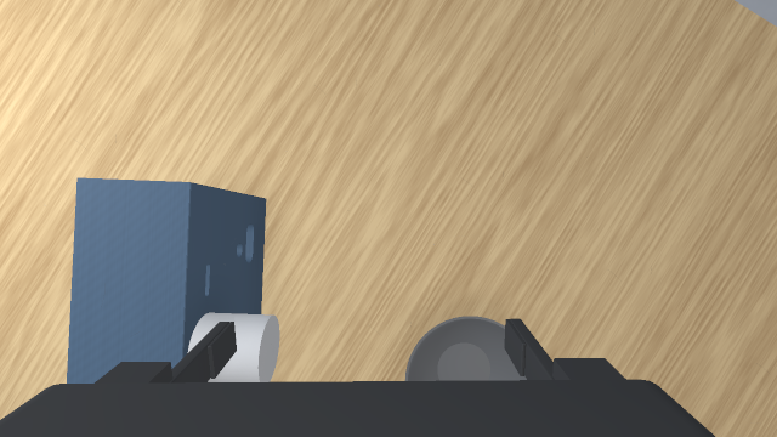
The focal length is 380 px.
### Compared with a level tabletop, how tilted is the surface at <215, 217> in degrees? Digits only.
90

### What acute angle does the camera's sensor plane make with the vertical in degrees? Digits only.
89

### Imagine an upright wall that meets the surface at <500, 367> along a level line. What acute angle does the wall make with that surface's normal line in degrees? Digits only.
32

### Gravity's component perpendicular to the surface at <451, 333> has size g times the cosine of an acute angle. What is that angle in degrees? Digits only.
36

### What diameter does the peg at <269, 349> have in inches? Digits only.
2

